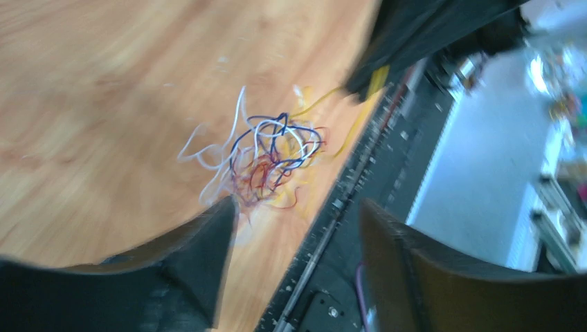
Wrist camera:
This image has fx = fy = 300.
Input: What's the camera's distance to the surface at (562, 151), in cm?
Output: 86.2
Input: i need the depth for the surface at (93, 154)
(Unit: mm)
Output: 272
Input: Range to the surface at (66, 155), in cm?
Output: 26.2
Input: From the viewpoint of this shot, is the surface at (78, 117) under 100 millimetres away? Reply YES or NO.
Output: NO
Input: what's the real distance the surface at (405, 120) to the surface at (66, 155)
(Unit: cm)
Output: 46.0
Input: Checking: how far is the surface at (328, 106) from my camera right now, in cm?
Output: 42.0
